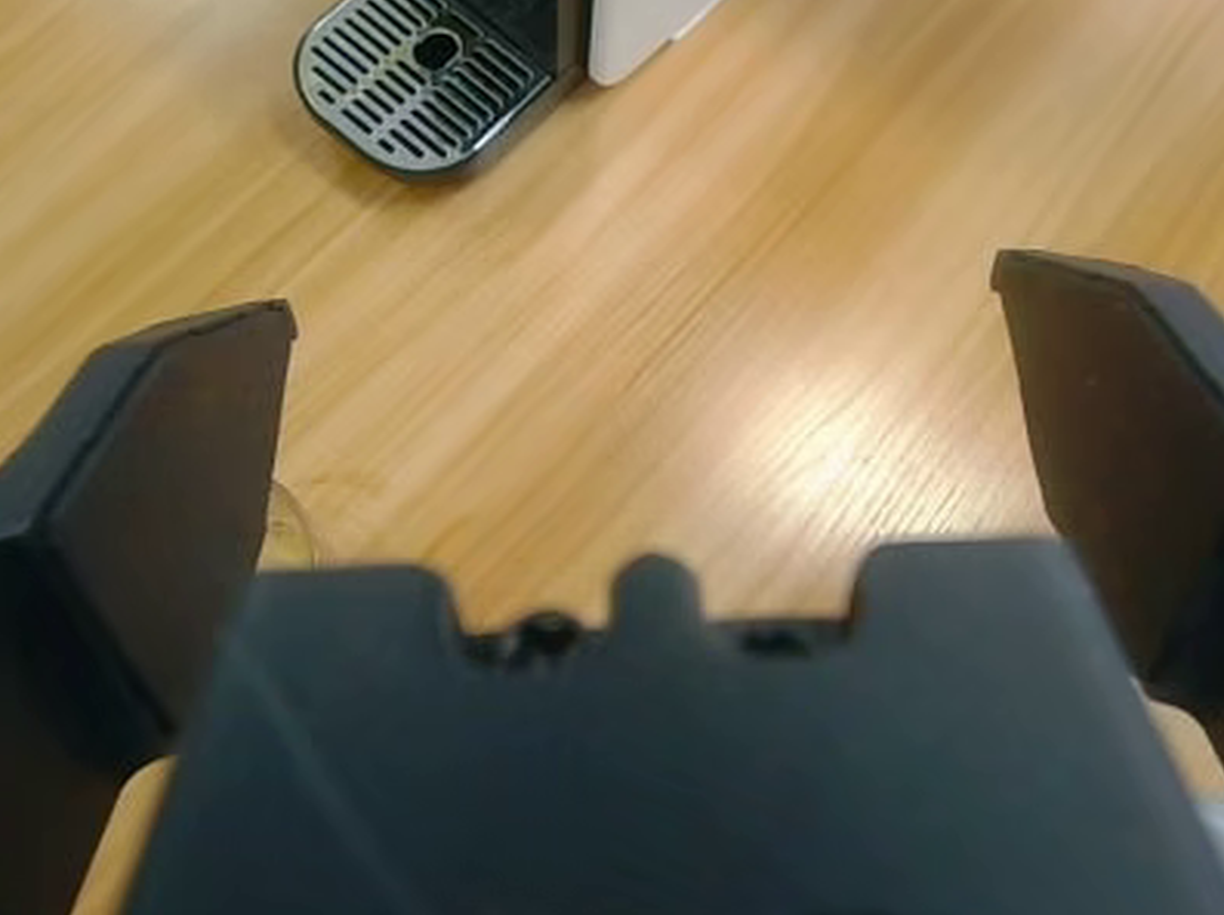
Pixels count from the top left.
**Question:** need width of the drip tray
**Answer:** About 0.083 m.

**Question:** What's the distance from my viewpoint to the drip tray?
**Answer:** About 0.354 m.

